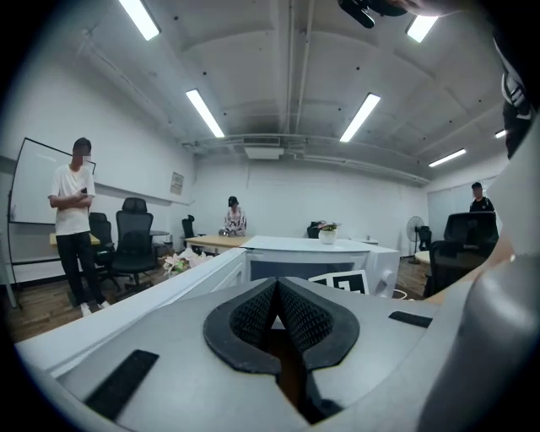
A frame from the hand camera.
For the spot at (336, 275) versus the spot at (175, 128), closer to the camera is the spot at (336, 275).
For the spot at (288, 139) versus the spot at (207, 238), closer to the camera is the spot at (207, 238).
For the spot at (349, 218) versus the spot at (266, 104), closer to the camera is the spot at (266, 104).
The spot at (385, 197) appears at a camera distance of 10.5 ft.
